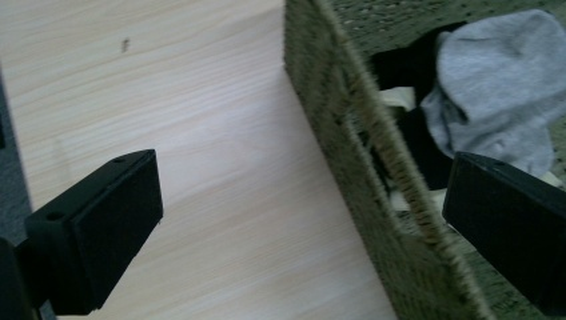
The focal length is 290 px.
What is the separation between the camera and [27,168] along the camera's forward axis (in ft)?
0.80

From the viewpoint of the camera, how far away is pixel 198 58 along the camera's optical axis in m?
0.27

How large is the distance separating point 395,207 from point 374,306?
8.1 centimetres

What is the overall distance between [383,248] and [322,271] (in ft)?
0.19

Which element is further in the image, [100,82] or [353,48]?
[100,82]

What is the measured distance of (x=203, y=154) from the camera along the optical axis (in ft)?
0.82

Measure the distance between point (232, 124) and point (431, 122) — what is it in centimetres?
15.8

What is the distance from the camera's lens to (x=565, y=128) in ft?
0.83

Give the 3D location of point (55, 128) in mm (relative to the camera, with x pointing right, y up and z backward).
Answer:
(-201, 28, -253)

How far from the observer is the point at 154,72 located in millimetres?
266

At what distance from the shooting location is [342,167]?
21.5 centimetres

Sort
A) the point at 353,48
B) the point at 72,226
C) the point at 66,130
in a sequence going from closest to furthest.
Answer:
the point at 72,226, the point at 353,48, the point at 66,130

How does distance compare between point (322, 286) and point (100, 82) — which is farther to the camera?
point (100, 82)

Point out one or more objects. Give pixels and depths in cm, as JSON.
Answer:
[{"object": "black sock", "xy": [409, 68], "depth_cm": 21.5}, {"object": "grey sock", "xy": [495, 80], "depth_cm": 17.7}]

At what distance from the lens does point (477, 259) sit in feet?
0.75

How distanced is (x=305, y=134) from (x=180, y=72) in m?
0.13

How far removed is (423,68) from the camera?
0.21 meters

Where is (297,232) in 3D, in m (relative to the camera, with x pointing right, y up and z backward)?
(0.011, -0.059, -0.238)
